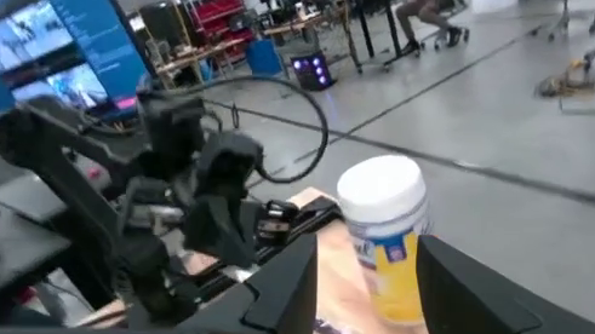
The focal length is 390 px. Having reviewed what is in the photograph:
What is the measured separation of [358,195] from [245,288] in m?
0.388

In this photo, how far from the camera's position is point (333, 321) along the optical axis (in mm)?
570

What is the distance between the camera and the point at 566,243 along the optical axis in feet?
5.412

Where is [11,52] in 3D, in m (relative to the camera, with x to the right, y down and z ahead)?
(-0.762, -0.305, 1.135)

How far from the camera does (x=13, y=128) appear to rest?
22.66 inches

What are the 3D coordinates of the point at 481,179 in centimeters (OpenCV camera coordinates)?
(111.6, 7.7, 230.0)

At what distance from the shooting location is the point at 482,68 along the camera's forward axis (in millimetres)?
4029

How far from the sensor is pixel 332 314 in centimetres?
58.5

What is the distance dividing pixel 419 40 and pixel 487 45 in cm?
96.9

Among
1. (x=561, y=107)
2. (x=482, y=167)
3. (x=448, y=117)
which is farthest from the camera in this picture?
(x=448, y=117)

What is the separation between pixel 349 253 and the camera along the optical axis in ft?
2.296

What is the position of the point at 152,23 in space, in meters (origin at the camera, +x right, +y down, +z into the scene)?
(-1.977, -1.965, 5.678)

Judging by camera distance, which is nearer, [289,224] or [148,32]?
[289,224]

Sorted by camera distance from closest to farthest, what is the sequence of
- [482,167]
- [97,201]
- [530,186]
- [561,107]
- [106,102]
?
1. [97,201]
2. [106,102]
3. [530,186]
4. [482,167]
5. [561,107]

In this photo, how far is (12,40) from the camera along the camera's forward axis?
3.644 feet

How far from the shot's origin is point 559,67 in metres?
3.424

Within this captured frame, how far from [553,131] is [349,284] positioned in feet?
8.334

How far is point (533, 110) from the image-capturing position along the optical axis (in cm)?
287.1

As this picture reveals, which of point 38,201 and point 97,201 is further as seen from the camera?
point 38,201

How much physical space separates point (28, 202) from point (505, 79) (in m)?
3.737

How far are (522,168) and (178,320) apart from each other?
2.231 meters

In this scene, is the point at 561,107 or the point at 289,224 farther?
the point at 561,107

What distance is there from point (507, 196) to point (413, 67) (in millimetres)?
3140
